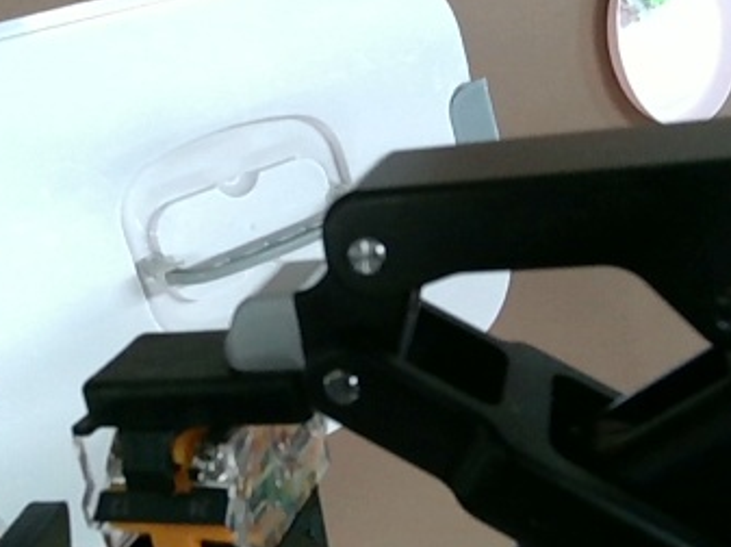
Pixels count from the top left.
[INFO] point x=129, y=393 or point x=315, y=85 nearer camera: point x=129, y=393
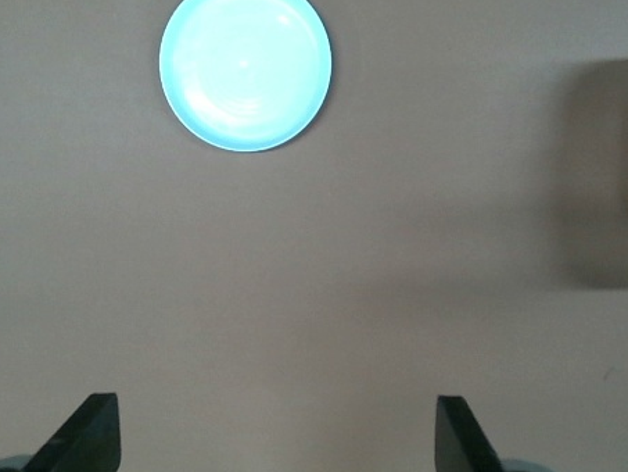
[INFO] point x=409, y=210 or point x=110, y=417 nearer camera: point x=110, y=417
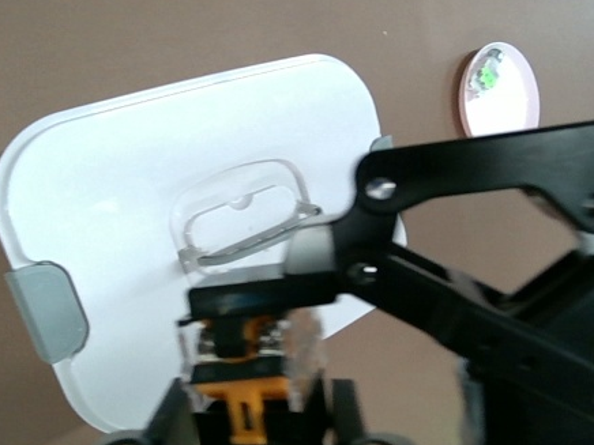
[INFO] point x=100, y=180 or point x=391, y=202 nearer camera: point x=391, y=202
